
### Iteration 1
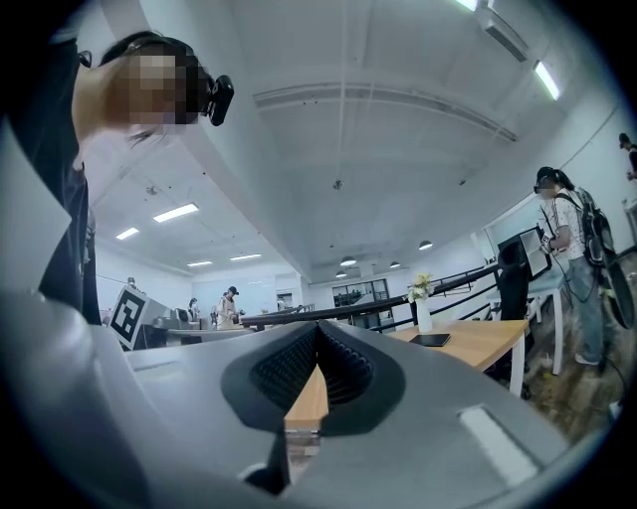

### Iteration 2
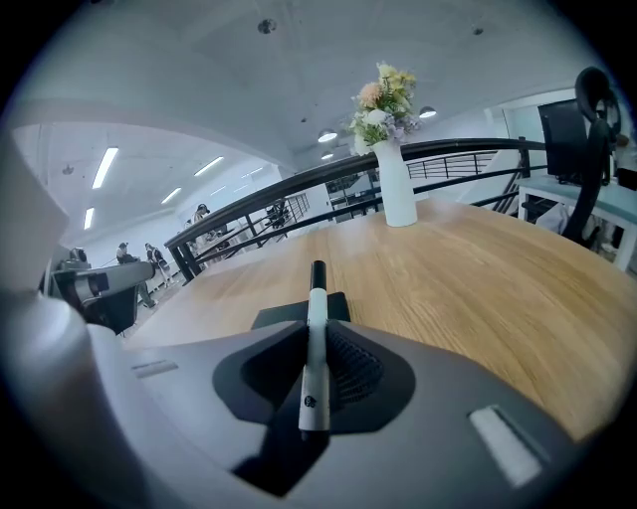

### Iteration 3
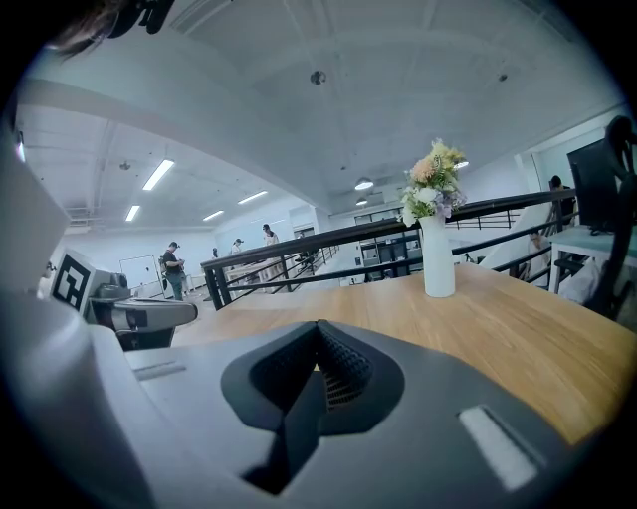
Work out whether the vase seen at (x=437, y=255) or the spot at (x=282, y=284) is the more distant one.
My answer is the spot at (x=282, y=284).
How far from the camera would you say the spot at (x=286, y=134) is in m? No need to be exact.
Roughly 2.6 meters from the viewpoint.
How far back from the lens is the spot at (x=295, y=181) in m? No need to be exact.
Depth: 3.1 meters.
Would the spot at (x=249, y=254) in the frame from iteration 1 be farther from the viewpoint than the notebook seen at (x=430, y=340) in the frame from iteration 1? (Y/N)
Y
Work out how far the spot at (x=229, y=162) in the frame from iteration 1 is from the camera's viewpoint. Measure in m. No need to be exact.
I'd estimate 1.1 meters.
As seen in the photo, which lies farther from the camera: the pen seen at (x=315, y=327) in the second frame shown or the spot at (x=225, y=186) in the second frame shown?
The spot at (x=225, y=186) in the second frame shown is deeper.
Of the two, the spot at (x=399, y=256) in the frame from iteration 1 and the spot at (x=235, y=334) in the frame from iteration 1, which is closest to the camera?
The spot at (x=235, y=334) in the frame from iteration 1, by the look of it.
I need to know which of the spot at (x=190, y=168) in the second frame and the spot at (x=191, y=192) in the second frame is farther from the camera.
It would be the spot at (x=191, y=192) in the second frame.
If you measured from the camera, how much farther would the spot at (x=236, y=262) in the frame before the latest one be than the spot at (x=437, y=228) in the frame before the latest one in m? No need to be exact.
By about 0.3 meters.
